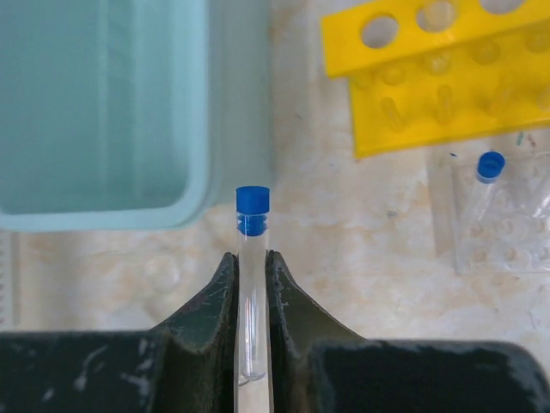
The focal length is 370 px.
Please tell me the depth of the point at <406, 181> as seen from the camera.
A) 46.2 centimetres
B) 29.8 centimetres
B
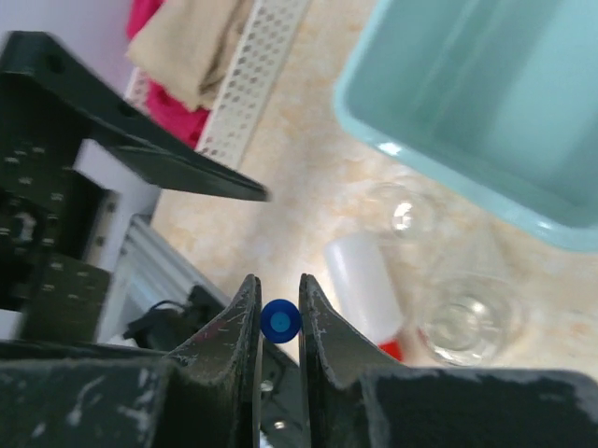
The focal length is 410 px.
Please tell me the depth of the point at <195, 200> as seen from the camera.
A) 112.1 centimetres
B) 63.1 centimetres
B
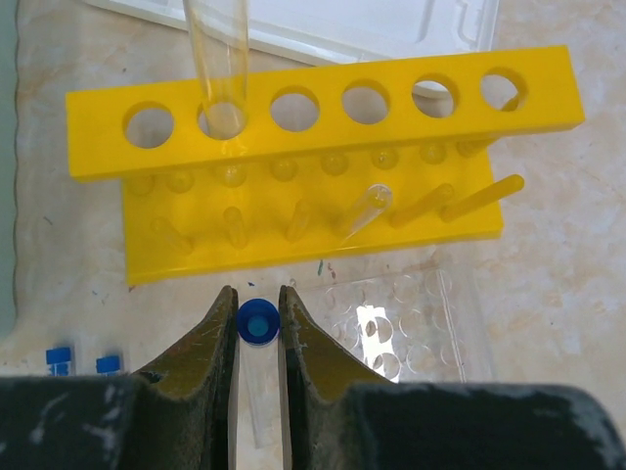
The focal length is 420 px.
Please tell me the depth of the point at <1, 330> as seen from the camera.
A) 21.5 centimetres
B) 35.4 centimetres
A
